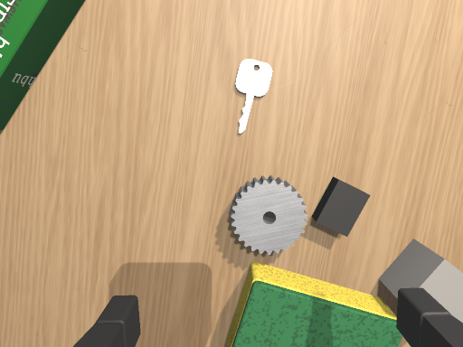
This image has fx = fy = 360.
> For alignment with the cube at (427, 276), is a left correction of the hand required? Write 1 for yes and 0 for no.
0
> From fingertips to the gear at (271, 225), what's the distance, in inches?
Around 4.3 in.
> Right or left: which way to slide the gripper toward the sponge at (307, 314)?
Right.
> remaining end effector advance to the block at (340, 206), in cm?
Around 11.5 cm.
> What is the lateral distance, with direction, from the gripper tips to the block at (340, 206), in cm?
Right 6.0 cm.
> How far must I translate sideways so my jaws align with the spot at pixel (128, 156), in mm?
Left 86 mm.
